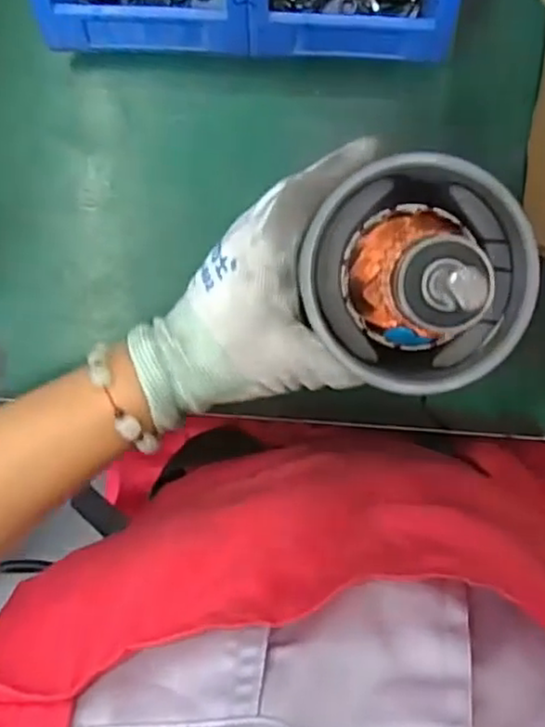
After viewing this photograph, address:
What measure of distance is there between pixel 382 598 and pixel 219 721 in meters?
0.06

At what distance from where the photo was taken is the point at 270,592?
22.5 cm

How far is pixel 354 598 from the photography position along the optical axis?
0.764ft

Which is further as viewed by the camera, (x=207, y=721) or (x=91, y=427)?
(x=91, y=427)

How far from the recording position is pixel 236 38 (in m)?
0.35

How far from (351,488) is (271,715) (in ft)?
0.34

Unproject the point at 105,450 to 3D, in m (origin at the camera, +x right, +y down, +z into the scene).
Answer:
(-0.078, 0.040, 0.338)

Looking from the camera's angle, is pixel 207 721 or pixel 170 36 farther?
pixel 170 36

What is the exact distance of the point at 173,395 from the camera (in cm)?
33.4

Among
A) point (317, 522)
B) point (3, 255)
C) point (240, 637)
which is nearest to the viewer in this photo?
point (240, 637)

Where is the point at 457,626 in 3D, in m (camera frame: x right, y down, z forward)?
(0.062, 0.087, 0.230)

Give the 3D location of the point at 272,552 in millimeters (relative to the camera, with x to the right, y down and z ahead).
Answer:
(1, 64, 242)

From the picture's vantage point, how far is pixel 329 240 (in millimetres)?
224

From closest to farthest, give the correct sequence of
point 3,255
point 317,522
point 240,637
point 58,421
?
point 240,637
point 317,522
point 58,421
point 3,255

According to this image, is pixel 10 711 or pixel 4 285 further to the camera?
pixel 4 285

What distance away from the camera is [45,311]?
1.441 ft

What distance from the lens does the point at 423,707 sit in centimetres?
20.8

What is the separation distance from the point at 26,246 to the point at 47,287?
28 mm

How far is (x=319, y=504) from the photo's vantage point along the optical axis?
0.27m

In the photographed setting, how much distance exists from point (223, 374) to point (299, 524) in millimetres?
97

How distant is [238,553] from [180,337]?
12.2 cm

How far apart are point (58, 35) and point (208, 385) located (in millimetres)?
195

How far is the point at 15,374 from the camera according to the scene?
1.456ft
